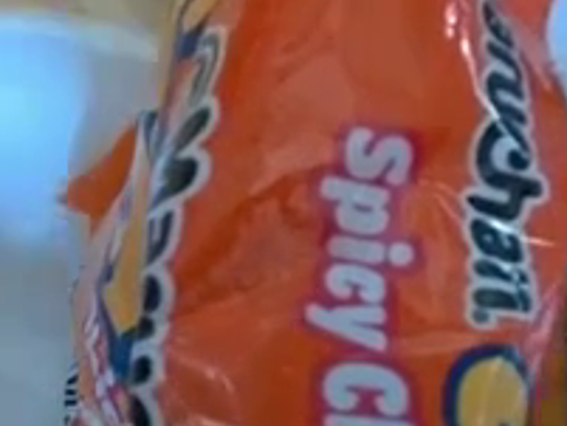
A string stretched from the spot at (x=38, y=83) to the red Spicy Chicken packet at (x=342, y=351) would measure 15.9 centimetres.
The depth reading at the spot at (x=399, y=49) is 7.9 centimetres.
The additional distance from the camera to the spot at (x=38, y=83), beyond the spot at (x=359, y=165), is 13.6 centimetres.
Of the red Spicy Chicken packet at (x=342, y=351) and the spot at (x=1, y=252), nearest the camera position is the red Spicy Chicken packet at (x=342, y=351).
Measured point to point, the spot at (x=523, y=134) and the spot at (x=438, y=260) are 1.5 centimetres apart.
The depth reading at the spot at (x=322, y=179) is 7.5 centimetres.
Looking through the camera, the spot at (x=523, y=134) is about 8.2 centimetres away.
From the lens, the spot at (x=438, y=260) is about 7.4 centimetres away.
